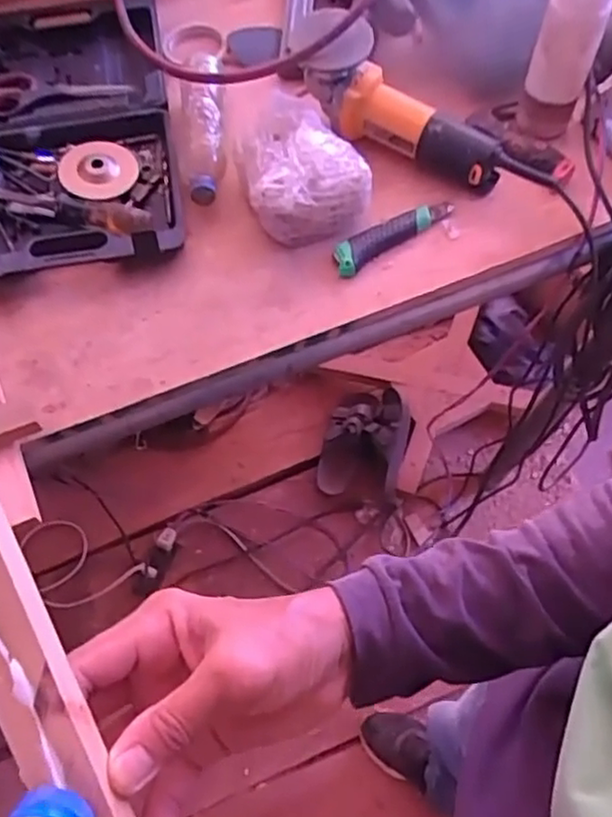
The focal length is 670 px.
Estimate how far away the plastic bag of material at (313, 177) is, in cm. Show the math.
Edge pixels: (290, 92), (290, 248)
Real span ≈ 17.7 cm
Span in pixels = 248 - 92 = 156 px
Depth = focal length * real span / span in pixels = 670 * 17.7 / 156 = 76.0 cm
